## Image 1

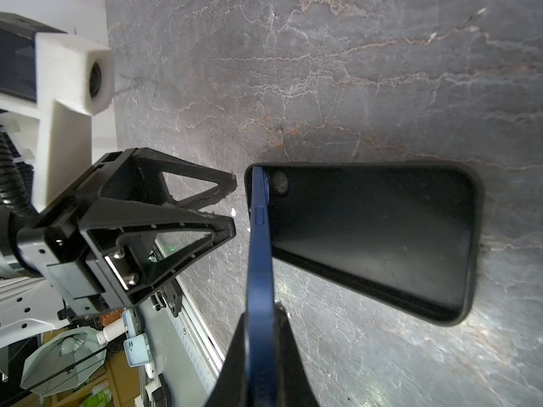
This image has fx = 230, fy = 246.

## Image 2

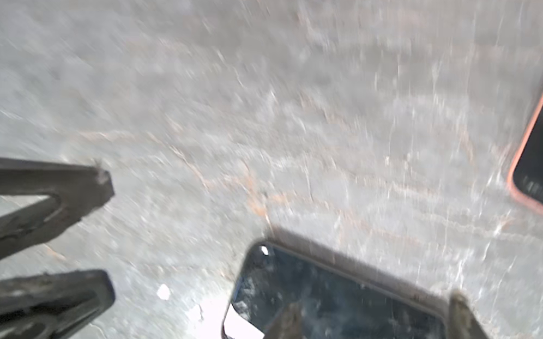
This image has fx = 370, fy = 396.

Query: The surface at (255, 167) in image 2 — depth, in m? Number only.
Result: 0.31
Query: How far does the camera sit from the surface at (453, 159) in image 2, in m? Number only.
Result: 0.24
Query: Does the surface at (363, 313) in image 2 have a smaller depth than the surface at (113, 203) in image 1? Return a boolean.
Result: False
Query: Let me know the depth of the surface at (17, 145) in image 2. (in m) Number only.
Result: 0.40
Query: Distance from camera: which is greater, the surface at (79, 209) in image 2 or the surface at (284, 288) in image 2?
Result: surface at (284, 288) in image 2
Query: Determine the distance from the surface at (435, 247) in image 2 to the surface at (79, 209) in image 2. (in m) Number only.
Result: 0.21
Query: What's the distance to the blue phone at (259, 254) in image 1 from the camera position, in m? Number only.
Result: 0.08
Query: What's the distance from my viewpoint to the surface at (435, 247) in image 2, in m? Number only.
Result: 0.25
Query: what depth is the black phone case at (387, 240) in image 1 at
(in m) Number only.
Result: 0.14
